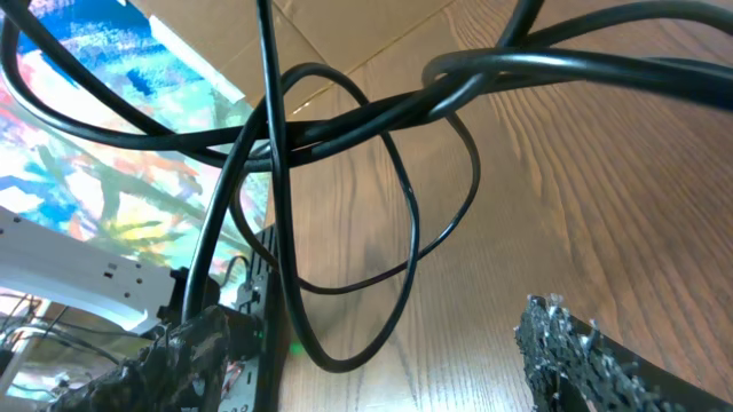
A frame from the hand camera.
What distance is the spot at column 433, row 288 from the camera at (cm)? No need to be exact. roughly 41 cm
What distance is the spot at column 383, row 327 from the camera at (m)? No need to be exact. roughly 0.40 m
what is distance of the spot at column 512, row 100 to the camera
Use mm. roughly 494 mm
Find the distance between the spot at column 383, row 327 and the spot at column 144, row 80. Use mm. roughly 783 mm
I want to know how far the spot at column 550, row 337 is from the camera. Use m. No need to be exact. roughly 0.08 m
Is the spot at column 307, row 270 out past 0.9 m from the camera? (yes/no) no
